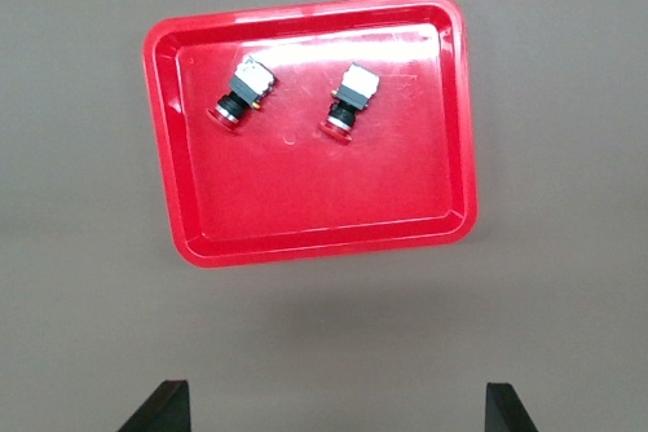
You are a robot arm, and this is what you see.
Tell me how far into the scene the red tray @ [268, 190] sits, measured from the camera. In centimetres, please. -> 56.1 centimetres
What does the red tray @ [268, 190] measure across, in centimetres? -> 33.0 centimetres
